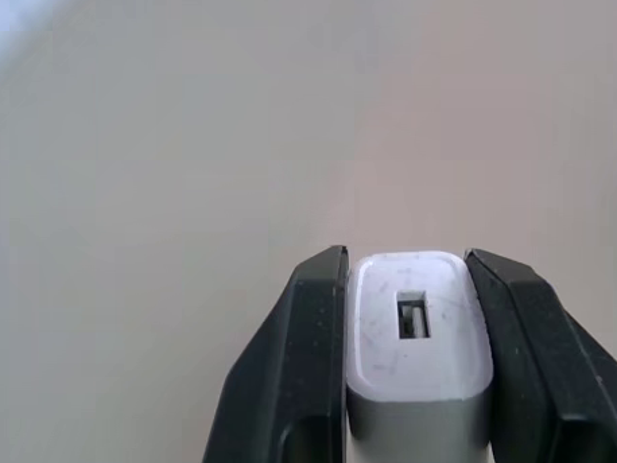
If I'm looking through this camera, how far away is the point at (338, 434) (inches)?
2.4
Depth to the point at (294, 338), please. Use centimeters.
7.1
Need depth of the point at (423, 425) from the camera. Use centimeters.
7.1
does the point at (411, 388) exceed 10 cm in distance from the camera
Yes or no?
No
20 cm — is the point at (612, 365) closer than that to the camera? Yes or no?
Yes
